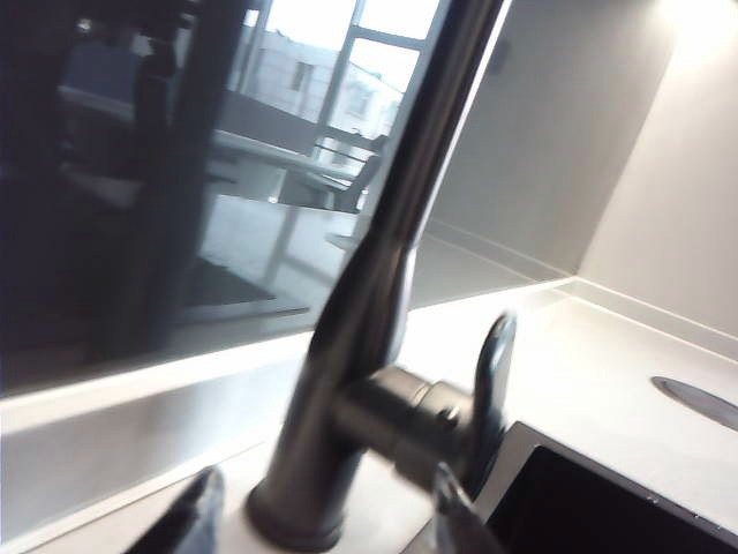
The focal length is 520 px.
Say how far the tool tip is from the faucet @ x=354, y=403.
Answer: 4.5 inches
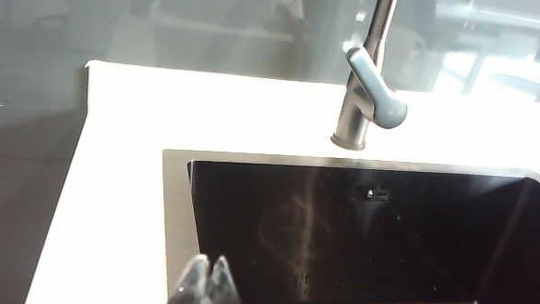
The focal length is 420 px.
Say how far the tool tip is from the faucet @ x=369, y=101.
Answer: 15.7 inches
